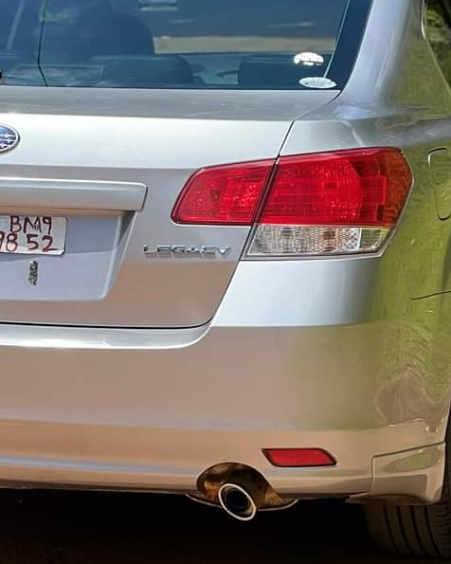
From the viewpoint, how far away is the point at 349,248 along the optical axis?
469 cm

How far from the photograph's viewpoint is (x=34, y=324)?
186 inches

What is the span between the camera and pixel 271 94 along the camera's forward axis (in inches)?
191

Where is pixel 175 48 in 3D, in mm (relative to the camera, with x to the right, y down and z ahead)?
(-126, -591, 5469)

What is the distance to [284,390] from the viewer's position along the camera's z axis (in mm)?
4638

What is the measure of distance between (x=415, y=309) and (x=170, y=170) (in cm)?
67

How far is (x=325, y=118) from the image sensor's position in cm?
474

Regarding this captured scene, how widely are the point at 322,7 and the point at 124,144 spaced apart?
89cm

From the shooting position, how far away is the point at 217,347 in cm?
463

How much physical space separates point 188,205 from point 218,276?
0.54 ft

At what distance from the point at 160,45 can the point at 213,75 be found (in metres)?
0.35

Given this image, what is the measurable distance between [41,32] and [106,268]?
978mm

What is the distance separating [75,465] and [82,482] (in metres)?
0.05

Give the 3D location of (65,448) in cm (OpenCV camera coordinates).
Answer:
(-35, 36, 475)

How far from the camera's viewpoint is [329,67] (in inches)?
199

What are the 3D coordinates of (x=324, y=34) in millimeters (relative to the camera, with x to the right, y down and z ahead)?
(240, -597, 5216)

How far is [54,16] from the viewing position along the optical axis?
5469 millimetres

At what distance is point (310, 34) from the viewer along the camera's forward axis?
17.2 ft
